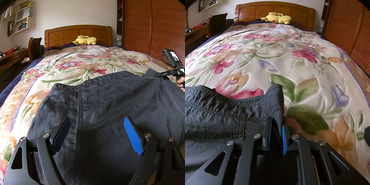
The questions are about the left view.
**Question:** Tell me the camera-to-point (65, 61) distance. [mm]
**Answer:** 711 millimetres.

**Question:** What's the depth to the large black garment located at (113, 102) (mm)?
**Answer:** 175 millimetres.

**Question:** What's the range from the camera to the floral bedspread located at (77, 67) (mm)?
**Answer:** 550 millimetres.

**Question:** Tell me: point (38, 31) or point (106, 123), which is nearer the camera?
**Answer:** Point (106, 123).

